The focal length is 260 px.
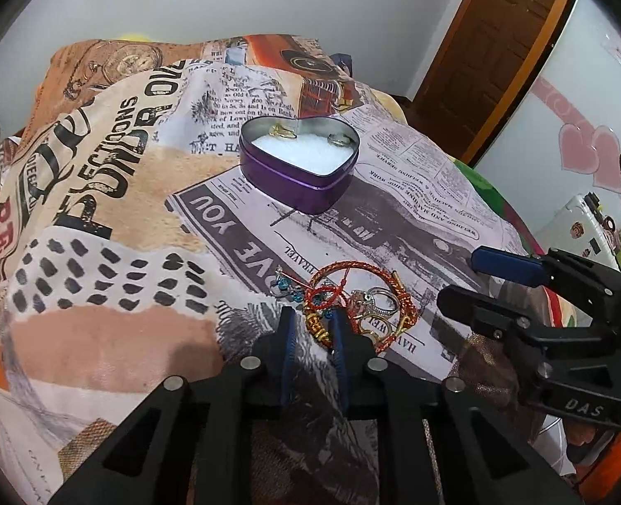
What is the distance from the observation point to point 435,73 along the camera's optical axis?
4.742 feet

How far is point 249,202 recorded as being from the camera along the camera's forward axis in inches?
7.09

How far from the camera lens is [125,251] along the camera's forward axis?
0.115 m

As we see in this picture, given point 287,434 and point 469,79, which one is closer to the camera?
point 287,434

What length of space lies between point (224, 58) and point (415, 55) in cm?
175.9

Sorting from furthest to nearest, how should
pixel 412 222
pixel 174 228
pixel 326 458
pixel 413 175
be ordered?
pixel 413 175
pixel 412 222
pixel 174 228
pixel 326 458

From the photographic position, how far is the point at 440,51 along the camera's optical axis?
1297 mm

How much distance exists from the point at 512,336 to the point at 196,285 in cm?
14.8

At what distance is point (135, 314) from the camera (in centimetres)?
8.9

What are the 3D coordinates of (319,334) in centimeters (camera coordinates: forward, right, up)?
(12.1, 0.4, -4.0)

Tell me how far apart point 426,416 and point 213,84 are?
32.2cm

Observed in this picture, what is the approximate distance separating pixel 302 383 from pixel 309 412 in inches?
0.55

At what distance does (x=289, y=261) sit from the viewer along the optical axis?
0.152 metres

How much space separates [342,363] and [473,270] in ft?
0.450

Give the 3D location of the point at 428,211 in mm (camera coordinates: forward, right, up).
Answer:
(206, 104, 37)

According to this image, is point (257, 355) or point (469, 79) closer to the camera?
point (257, 355)

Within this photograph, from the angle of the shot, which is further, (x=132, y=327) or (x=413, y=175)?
(x=413, y=175)

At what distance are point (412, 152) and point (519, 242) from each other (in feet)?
0.525

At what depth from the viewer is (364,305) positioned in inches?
5.45

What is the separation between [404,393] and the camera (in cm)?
6.2

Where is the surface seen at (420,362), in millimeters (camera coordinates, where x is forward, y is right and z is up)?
(118, 58, -59)

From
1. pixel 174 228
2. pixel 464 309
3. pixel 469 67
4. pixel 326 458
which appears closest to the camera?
pixel 326 458

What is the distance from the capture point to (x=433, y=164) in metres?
0.254
